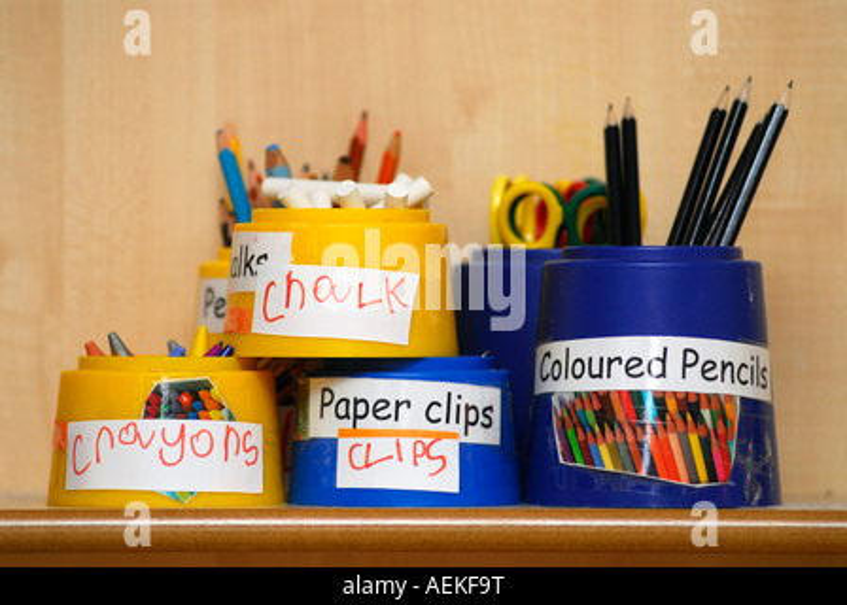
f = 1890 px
**Order the surface at (806, 414) and the yellow plastic container at (326, 269) by distance to the camera: which is closest?**
The yellow plastic container at (326, 269)

**Order the pencil at (717, 169) and the surface at (655, 17) by distance to the camera: which is closest?**
The pencil at (717, 169)

**Order the surface at (320, 146) and the blue plastic container at (653, 380) by distance to the camera: which is closest?**
The blue plastic container at (653, 380)

**Can you tell how far the surface at (205, 137) is from the camera?**
Around 1.128 meters

**Give an estimate of the distance between the yellow plastic container at (326, 269) and the blue plastic container at (653, 380).**
Around 0.169 meters

